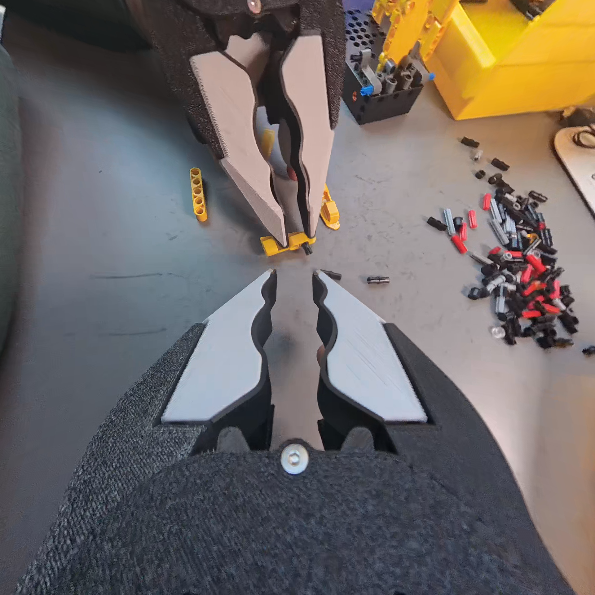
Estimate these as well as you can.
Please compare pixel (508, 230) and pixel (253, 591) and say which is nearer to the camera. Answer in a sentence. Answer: For pixel (508, 230) versus pixel (253, 591), closer to the camera is pixel (253, 591).
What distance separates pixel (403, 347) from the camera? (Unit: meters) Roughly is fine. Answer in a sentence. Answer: Measured from the camera, pixel (403, 347) is 0.08m away.
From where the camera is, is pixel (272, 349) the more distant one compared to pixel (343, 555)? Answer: Yep
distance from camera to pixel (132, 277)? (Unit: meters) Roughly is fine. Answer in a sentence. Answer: The depth of pixel (132, 277) is 0.16m.
